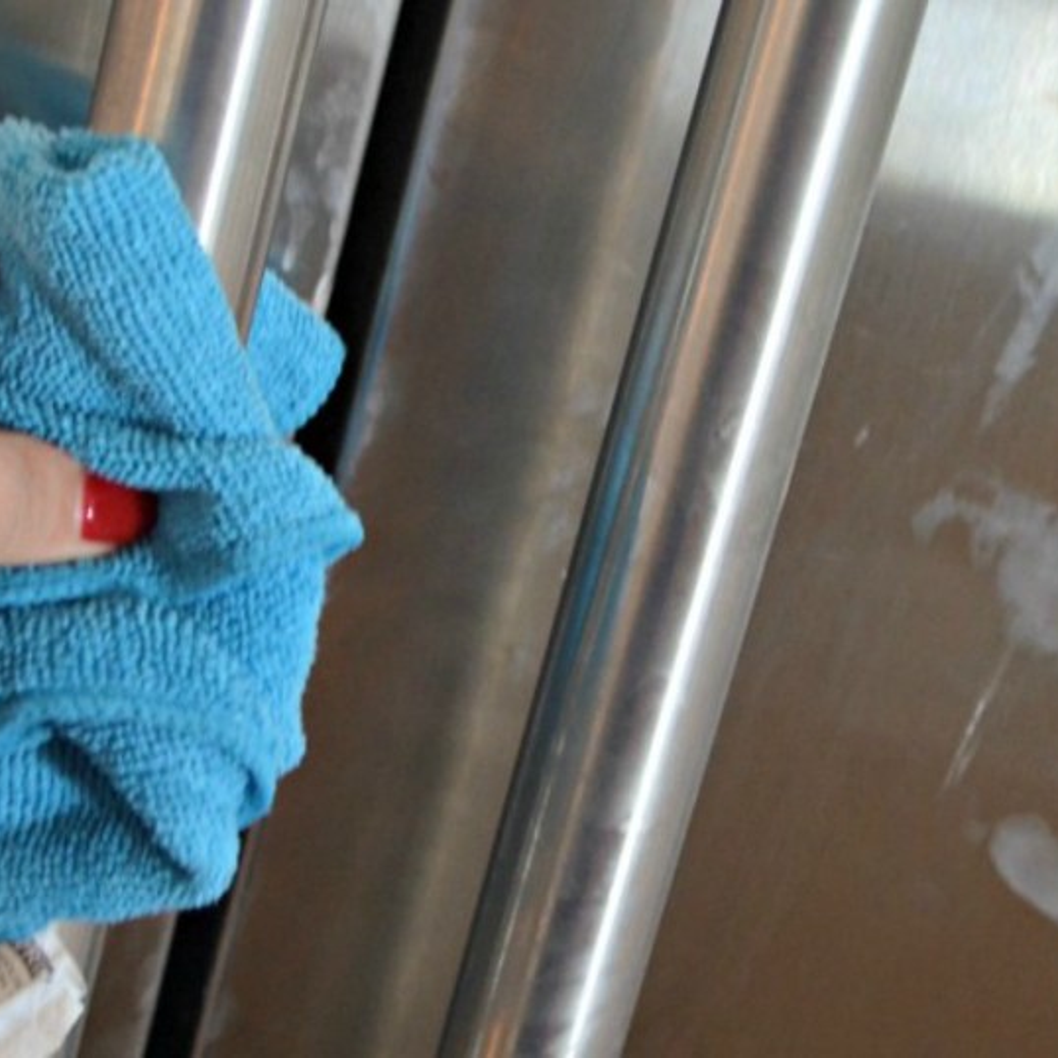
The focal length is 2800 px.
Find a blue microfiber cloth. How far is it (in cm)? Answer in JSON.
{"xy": [111, 647], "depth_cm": 66.7}
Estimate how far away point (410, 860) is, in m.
0.859
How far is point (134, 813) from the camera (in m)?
0.685
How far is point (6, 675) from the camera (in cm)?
65.8
